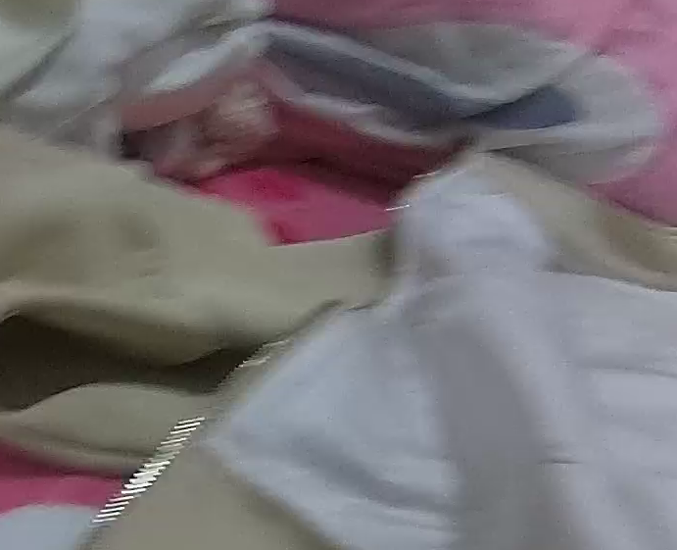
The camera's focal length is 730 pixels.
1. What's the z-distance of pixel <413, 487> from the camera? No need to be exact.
0.24 metres
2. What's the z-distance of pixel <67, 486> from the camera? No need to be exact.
0.21 metres
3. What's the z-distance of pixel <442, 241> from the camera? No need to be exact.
0.43 metres
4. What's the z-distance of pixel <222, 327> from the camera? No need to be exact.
0.26 metres
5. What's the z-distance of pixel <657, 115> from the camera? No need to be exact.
0.59 metres
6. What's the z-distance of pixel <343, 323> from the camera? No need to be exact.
0.29 metres
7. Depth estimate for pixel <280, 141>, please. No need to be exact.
0.56 metres
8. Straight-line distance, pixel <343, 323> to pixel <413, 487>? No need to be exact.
0.08 metres
